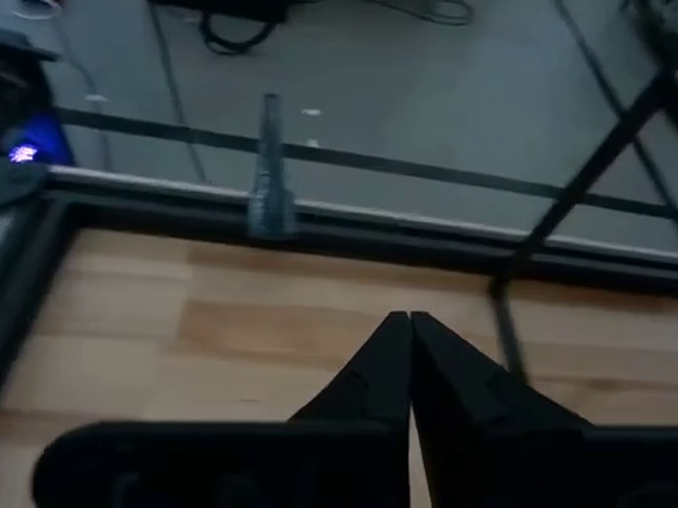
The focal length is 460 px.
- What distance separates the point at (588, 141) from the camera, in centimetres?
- 194.4 centimetres
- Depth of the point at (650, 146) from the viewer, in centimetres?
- 193.9 centimetres
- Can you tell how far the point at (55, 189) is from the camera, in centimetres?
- 24.7 centimetres
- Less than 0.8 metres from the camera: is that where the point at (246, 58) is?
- nope
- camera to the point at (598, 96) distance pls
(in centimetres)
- 222.4 centimetres
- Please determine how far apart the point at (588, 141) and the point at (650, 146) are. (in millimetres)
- 291 millimetres
